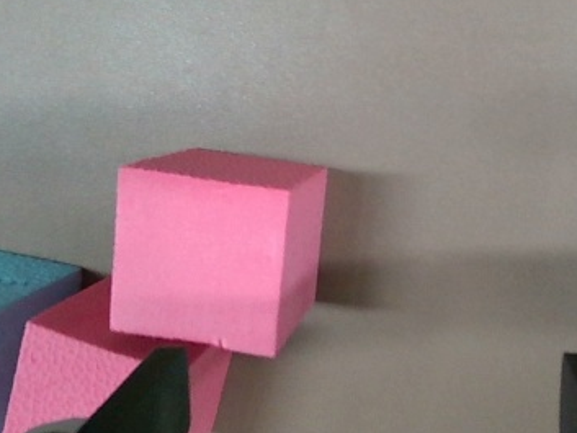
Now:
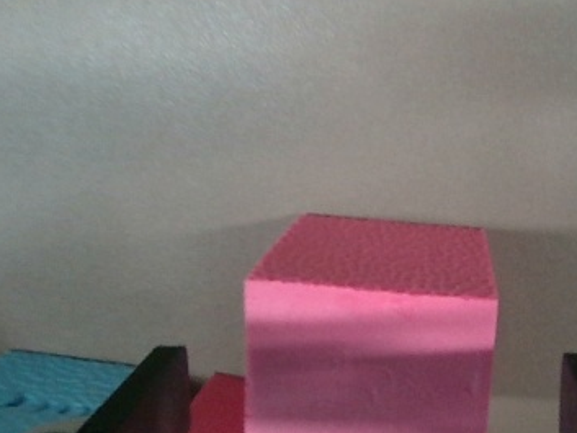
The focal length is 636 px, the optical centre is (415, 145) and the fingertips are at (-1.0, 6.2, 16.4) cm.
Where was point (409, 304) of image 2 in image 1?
[230, 190]
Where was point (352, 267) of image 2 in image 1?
[203, 170]
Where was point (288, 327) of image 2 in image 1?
[146, 202]
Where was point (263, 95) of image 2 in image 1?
[181, 64]
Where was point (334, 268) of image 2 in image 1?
[187, 168]
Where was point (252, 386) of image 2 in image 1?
[119, 245]
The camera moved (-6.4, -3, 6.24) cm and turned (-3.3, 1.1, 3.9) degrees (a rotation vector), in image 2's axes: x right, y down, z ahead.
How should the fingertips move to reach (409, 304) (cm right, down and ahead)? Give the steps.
Same point in image 1: (230, 190)
Lens distortion: small
Corrected for the turn = (230, 190) rotated by (3.3, -1.1, -3.9) degrees = (220, 166)
Disparity in x = 220 − 409 = -189 px
Pixels from centre = 220 − 415 = -195 px
Depth = (focal length × move right − pixels from centre × move ahead) ÷ disparity = (636 × (-6.4) − (-195) × 6.24) ÷ (-189) = (-4070.4 − (-1216.8)) ÷ (-189) = -2853.6 ÷ (-189) = 15.1 cm
Right of the camera = (x − centre x) × depth ÷ focal length = (409 − 415) × 15.1 ÷ 636 = -0.1 cm
Down from the camera = (y − centre y) × depth ÷ focal length = (304 − 145) × 15.1 ÷ 636 = 3.8 cm
Offset = (right, down, depth) − fingertips = (-0.1, 3.8, 15.1) − (-1.0, 6.2, 16.4) = (0.9, -2.4, -1.3) cm
Between the fingers? no
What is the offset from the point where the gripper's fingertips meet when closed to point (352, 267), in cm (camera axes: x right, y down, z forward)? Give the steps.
Same point in image 1: (203, 170)
Lens distortion: small
Corrected for the turn = (203, 170) rotated by (3.3, -1.1, -3.9) degrees = (191, 148)
Disparity in x = 191 − 352 = -161 px
Pixels from centre = 191 − 415 = -224 px
Depth = (focal length × move right − pixels from centre × move ahead) ÷ disparity = (636 × (-6.4) − (-224) × 6.24) ÷ (-161) = (-4070.4 − (-1397.76)) ÷ (-161) = -2672.64 ÷ (-161) = 16.6 cm
Right of the camera = (x − centre x) × depth ÷ focal length = (352 − 415) × 16.6 ÷ 636 = -1.6 cm
Down from the camera = (y − centre y) × depth ÷ focal length = (267 − 145) × 16.6 ÷ 636 = 3.2 cm
Offset = (right, down, depth) − fingertips = (-1.6, 3.2, 16.6) − (-1.0, 6.2, 16.4) = (-0.6, -3.0, 0.2) cm
Between the fingers? no
